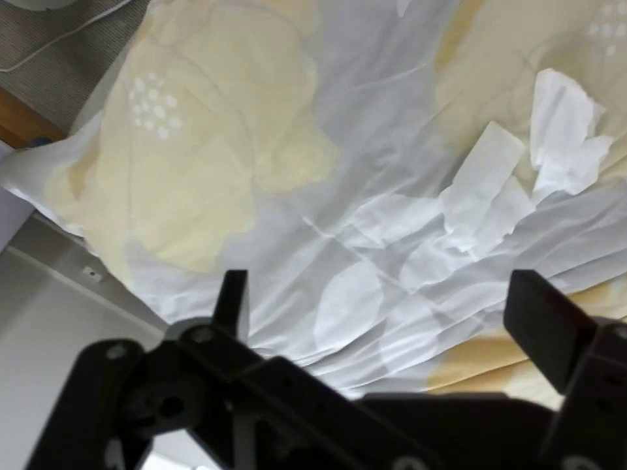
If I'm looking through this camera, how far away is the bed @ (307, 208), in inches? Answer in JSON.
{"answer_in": 24.2}
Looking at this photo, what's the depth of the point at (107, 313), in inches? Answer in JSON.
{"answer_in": 47.9}
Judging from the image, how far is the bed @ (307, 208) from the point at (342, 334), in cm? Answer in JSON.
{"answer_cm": 22.2}
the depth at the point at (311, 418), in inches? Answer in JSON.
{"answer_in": 3.2}
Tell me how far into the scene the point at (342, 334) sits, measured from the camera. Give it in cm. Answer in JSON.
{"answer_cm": 72.7}
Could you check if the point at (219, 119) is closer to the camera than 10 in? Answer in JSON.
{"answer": false}
